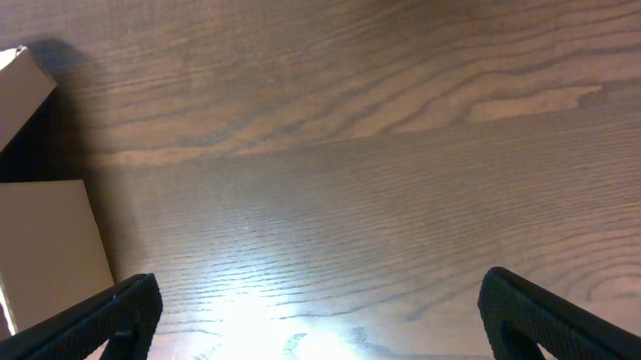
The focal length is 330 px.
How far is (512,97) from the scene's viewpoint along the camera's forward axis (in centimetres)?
29.4

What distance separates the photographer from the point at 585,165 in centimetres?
29.3

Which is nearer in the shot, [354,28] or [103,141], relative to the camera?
[354,28]

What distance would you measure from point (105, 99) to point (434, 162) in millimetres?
324

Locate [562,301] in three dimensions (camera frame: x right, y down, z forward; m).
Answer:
(0.054, 0.027, 0.071)

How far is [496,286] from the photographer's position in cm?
8.8

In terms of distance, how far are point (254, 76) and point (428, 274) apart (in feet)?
0.819

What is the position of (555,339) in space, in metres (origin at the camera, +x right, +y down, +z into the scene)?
(0.049, 0.034, 0.067)

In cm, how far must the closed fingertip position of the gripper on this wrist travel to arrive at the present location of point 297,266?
22.6

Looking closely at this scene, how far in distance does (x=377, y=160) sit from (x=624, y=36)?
9.55 inches

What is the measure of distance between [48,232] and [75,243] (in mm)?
26

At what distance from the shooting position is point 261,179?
0.312 meters

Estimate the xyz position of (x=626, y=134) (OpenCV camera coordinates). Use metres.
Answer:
(0.278, -0.040, 0.290)

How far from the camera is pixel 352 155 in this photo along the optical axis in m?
0.306

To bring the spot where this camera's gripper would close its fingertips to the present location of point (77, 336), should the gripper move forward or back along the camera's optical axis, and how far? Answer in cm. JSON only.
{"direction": "back", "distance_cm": 3.0}

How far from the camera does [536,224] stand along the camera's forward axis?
29.9 cm

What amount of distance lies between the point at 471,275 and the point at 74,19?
45.7cm

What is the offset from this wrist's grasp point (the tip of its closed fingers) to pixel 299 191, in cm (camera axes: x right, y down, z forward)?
(-1.6, -2.3, 21.6)

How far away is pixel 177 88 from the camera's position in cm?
31.3

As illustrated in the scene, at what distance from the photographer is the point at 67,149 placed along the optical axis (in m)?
0.323

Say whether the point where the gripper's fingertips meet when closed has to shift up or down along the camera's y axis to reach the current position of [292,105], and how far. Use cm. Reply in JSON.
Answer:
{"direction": "up", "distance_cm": 10.4}

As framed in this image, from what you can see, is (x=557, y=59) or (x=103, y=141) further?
(x=103, y=141)

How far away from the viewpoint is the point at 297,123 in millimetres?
307

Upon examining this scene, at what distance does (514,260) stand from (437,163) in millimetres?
116

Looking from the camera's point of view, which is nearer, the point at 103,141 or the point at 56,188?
the point at 56,188
